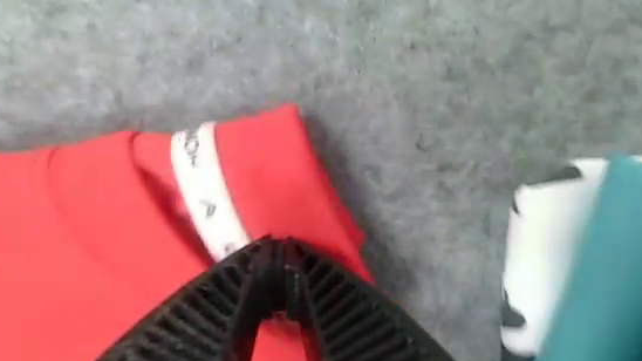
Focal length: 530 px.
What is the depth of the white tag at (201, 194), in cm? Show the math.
Physical span ≈ 1.1 cm
Endpoints: (184, 200), (226, 187)
Apparent span = √((226 − 184)² + (200 − 187)²) = 44 px
Distance = focal length × physical span ÷ apparent span = 530 × 1.1 ÷ 44 = 13.2 cm
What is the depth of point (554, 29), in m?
0.127
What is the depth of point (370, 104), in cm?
13.4
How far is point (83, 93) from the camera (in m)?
0.137
